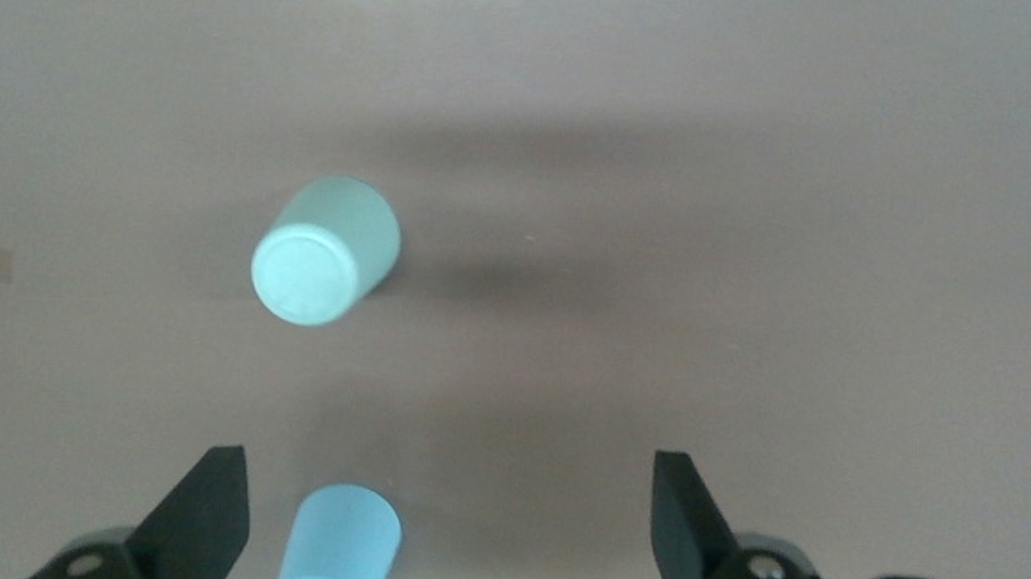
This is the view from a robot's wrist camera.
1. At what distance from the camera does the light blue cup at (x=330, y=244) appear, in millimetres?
approx. 353 millimetres
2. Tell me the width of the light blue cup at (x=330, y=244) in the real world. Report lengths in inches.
approx. 2.5 inches
